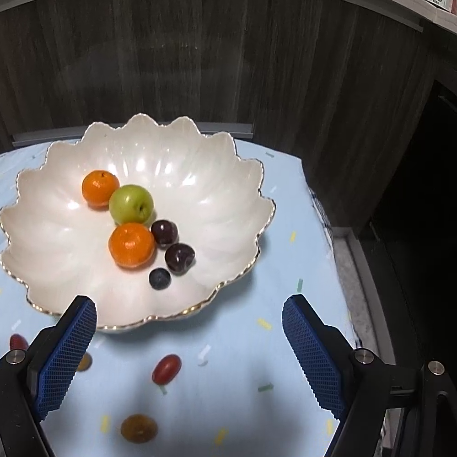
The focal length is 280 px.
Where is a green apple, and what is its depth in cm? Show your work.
Pixel: (131, 204)
Edges: (108, 205), (153, 203)
Size in pixels = sqrt((153 - 108)^2 + (205 - 203)^2) = 45 px
Actual size: about 4.9 cm
Depth = focal length * actual size / size in pixels = 280 * 4.9 / 45 = 30.5 cm
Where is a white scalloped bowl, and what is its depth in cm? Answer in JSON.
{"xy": [38, 227], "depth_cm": 29.6}
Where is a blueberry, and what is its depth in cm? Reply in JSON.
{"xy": [159, 278], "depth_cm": 26.8}
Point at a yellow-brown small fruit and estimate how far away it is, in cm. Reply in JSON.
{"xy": [138, 427], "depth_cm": 17.1}
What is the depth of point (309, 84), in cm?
49.6
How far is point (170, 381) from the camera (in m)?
0.22
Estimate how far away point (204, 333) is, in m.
0.25
